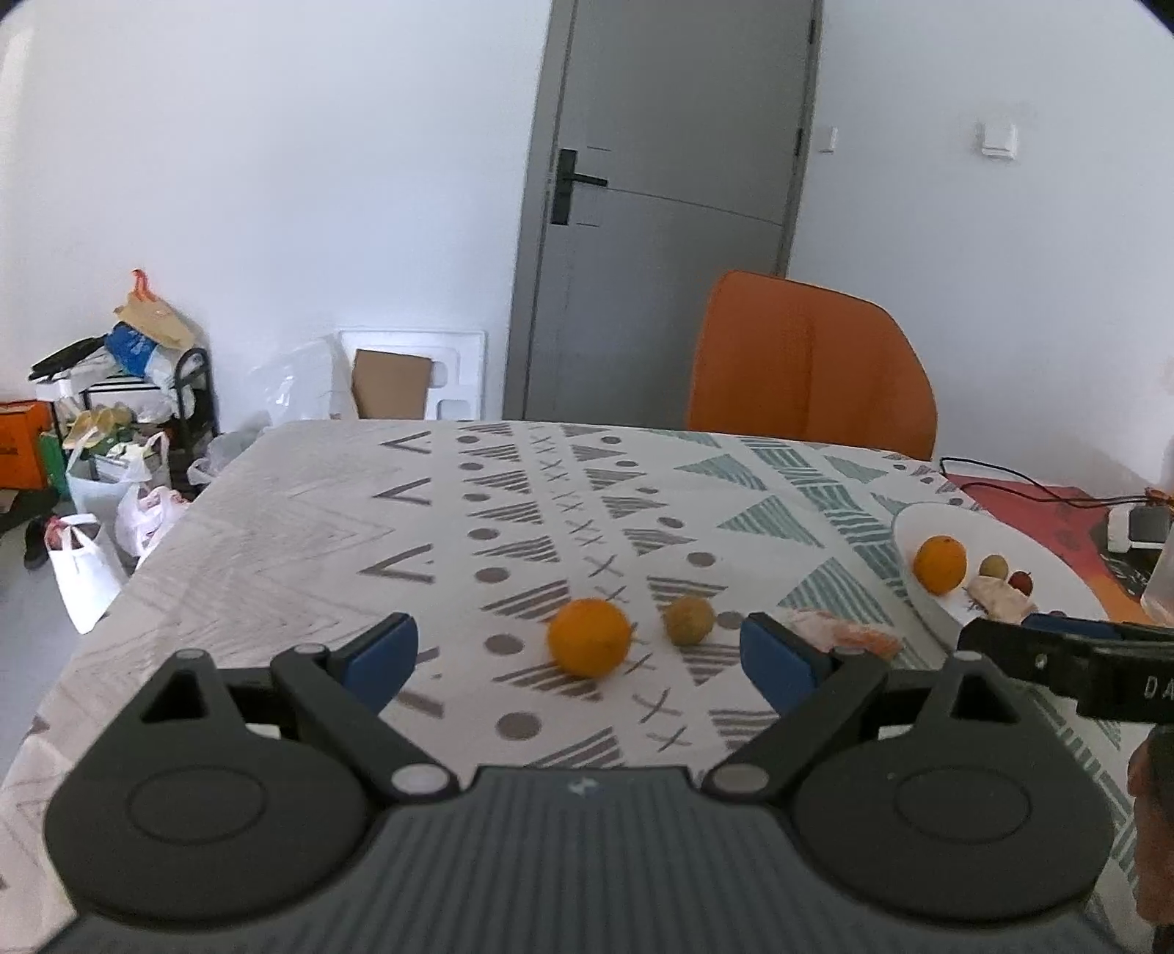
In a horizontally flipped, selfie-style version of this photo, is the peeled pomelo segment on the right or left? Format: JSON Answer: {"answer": "left"}
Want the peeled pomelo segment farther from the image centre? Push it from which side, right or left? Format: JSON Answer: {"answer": "left"}
